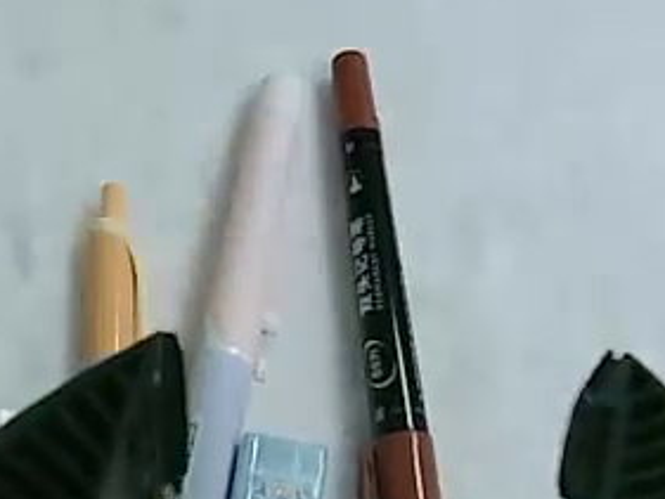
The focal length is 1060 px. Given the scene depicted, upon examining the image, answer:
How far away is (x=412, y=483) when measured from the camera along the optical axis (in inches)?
8.24

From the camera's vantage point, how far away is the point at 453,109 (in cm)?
28.3

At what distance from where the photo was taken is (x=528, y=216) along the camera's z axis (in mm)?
266

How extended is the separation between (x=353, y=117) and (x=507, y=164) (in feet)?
0.147

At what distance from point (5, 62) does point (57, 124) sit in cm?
2.5

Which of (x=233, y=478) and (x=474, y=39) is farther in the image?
(x=474, y=39)

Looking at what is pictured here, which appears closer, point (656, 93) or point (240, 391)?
point (240, 391)

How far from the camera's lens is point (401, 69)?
28.8cm

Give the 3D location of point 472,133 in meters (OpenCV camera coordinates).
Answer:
(0.036, -0.030, 0.279)

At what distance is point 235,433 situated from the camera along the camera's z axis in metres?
0.211

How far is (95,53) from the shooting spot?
275 mm

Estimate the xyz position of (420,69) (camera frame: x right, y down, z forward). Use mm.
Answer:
(24, -49, 289)

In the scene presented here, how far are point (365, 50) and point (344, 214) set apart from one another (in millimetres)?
57

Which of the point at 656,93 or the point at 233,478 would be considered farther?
the point at 656,93

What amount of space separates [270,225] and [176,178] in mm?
29

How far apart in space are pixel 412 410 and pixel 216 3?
0.439 ft

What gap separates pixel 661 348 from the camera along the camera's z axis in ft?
0.814

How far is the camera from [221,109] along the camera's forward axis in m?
0.271

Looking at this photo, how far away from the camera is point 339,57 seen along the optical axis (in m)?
0.270

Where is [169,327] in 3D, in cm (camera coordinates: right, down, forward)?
(-3.6, 1.7, 23.1)

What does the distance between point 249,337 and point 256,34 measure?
0.321 ft
